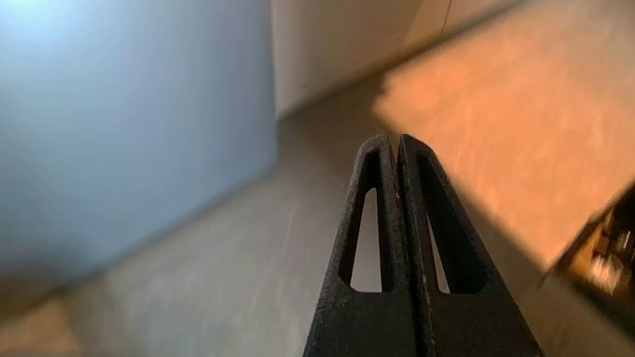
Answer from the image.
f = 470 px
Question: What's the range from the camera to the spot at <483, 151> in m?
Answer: 1.28 m

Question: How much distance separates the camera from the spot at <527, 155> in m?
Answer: 1.28 m

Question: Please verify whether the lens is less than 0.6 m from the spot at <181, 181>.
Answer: no

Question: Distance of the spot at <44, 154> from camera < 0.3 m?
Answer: no

